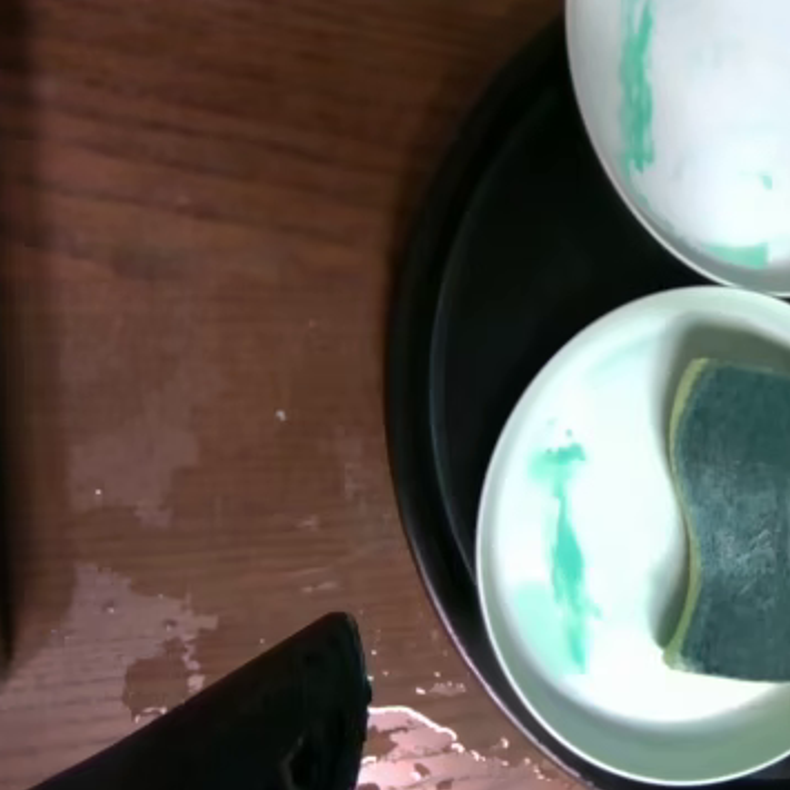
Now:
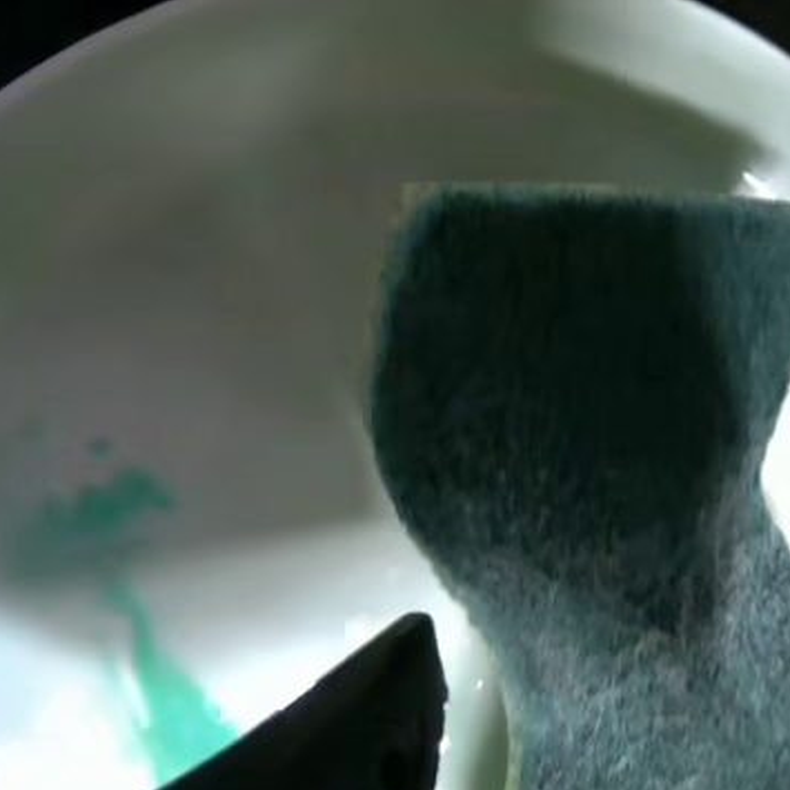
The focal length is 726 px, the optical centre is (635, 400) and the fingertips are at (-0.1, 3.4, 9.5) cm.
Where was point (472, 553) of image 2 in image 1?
[704, 490]
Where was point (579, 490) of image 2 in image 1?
[749, 470]
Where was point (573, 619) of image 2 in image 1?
[735, 524]
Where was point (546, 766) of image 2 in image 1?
[713, 589]
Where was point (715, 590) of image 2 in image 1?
[788, 527]
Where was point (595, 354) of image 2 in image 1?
[756, 424]
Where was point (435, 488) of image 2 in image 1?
[697, 461]
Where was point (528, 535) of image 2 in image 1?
[726, 485]
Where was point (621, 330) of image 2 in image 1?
[765, 418]
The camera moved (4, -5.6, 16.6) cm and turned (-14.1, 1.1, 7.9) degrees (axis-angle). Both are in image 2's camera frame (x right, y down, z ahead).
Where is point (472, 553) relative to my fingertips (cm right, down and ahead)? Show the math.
In image 1: (704, 490)
Lens distortion: small
With the camera's turn undone = (704, 490) rotated by (14.1, -1.1, -7.9) degrees = (689, 302)
Parallax in y = 302 - 553 = -251 px
Pixels from centre = 302 - 400 = -98 px
Depth = (focal length * move down - pixels from centre * move ahead) / parallax = (726 * (-5.6) - (-98) * 16.6) / (-251) = (-4065.6 - (-1626.8)) / (-251) = -2438.8 / (-251) = 9.7 cm
Right of the camera = (x - centre x) * depth / focal length = (472 - 635) * 9.7 / 726 = -2.2 cm
Down from the camera = (y - centre y) * depth / focal length = (553 - 400) * 9.7 / 726 = 2.0 cm
Offset = (right, down, depth) - fingertips = (-2.2, 2.0, 9.7) - (-0.1, 3.4, 9.5) = (-2.1, -1.4, 0.2) cm
Between the fingers? maybe
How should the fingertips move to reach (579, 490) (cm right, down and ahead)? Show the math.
In image 1: (749, 470)
Lens distortion: small
With the camera's turn undone = (749, 470) rotated by (14.1, -1.1, -7.9) degrees = (732, 275)
Parallax in y = 275 - 490 = -215 px
Pixels from centre = 275 - 400 = -125 px
Depth = (focal length * move down - pixels from centre * move ahead) / parallax = (726 * (-5.6) - (-125) * 16.6) / (-215) = (-4065.6 - (-2075)) / (-215) = -1990.6 / (-215) = 9.3 cm
Right of the camera = (x - centre x) * depth / focal length = (579 - 635) * 9.3 / 726 = -0.7 cm
Down from the camera = (y - centre y) * depth / focal length = (490 - 400) * 9.3 / 726 = 1.2 cm
Offset = (right, down, depth) - fingertips = (-0.7, 1.2, 9.3) - (-0.1, 3.4, 9.5) = (-0.6, -2.2, -0.2) cm
Between the fingers? no
